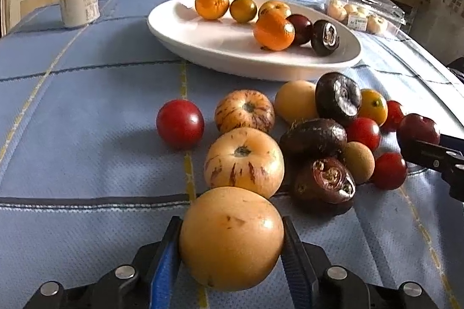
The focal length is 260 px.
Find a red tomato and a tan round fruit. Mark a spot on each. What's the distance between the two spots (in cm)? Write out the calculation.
Red tomato: pixel (179, 119), depth ≈ 16.2 cm
Tan round fruit: pixel (231, 230), depth ≈ 9.3 cm
Gap in the image plane ≈ 6.0 cm
Depth gap = 16.2 - 9.3 = 6.9 cm
Total distance = √(gap in the image plane² + depth gap²) = √(6.0² + 6.9²) = 9.1 cm
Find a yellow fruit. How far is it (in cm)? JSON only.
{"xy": [295, 97], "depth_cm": 18.8}
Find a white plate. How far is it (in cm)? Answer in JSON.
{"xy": [217, 36], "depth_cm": 29.8}
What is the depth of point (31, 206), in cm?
13.1
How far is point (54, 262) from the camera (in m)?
0.112
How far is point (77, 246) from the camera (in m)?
0.121
